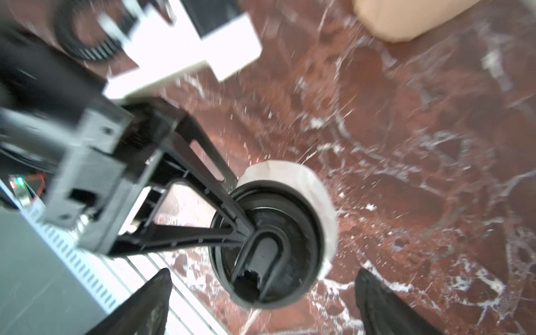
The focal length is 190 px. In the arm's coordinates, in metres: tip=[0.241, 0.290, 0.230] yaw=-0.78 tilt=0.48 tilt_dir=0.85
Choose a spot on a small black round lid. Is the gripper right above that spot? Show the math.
Small black round lid: at (267, 271)
Spot straight below the gripper: (264, 248)
Offset right in the image ≈ 0.001 m
Offset up in the image ≈ -0.014 m
Image right, in the arm's axes = (cos(yaw), sin(yaw)) = (cos(-0.78), sin(-0.78)) = (0.711, -0.703)
Image up, in the arm's axes = (-sin(yaw), cos(yaw)) = (0.703, 0.711)
Move = offset right * image right + offset up * image up = 0.001 * (0.711, -0.703) + (-0.014) * (0.703, 0.711) = (-0.009, -0.011) m
New position = tip + move = (0.241, 0.290) + (-0.009, -0.011) = (0.232, 0.279) m
Length of the move = sqrt((-0.009)^2 + (-0.011)^2) = 0.014 m
Lined up (within 0.02 m)? 0.014 < 0.02, so yes
